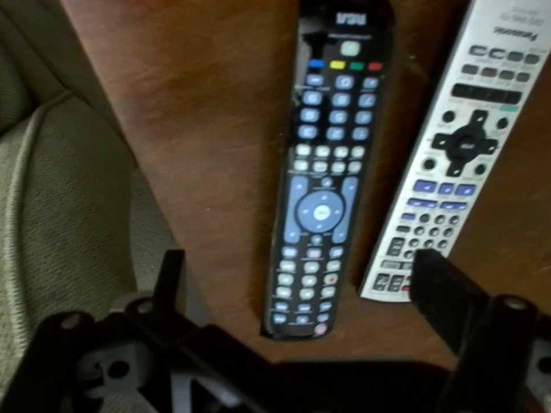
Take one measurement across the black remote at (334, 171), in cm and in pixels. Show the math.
Real size ~ 4.7 cm
Endpoints: (284, 165), (365, 175)
Size in the image = sqrt((365 - 284)**2 + (175 - 165)**2) = 82 px
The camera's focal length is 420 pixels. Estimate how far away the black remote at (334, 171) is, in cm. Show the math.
Distance from the camera = focal length * real size / size in the image = 420 * 4.7 / 82 = 24.1 cm
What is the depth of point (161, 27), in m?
0.211
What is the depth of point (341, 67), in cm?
20.5
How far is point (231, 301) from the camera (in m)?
0.295
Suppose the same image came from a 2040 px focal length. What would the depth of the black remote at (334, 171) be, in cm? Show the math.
Distance from the camera = focal length * real size / size in the image = 2040 * 4.7 / 82 = 116.9 cm
